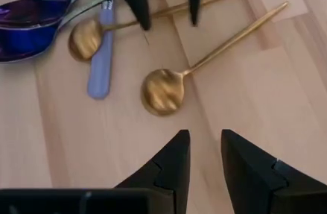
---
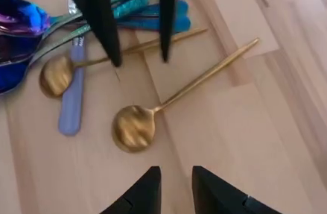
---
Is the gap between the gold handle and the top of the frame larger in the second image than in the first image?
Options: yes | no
yes
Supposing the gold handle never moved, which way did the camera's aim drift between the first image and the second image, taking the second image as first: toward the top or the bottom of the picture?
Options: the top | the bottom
the bottom
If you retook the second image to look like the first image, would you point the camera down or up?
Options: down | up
down
